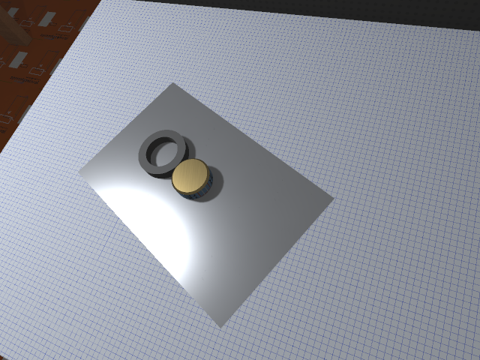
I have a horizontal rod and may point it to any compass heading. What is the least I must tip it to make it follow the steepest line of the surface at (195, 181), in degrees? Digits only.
0
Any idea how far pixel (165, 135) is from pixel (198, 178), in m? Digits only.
0.15
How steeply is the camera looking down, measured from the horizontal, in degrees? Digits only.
62
